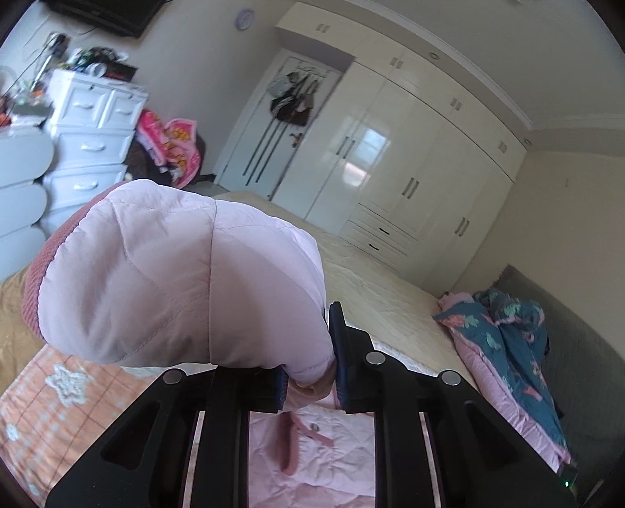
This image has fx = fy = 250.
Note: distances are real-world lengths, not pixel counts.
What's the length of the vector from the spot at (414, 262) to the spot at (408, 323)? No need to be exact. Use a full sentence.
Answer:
In the real scene, the spot at (414, 262) and the spot at (408, 323) are separated by 1.8 meters, point to point.
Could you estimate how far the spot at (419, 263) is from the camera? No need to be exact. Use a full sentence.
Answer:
The depth at the spot at (419, 263) is 2.6 meters.
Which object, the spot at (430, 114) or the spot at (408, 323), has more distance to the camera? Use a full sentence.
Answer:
Between the spot at (430, 114) and the spot at (408, 323), the object deeper in the scene is the spot at (430, 114).
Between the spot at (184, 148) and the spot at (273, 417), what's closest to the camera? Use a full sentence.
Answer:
For the spot at (184, 148) versus the spot at (273, 417), closer to the camera is the spot at (273, 417).
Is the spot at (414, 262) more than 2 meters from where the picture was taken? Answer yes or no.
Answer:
yes
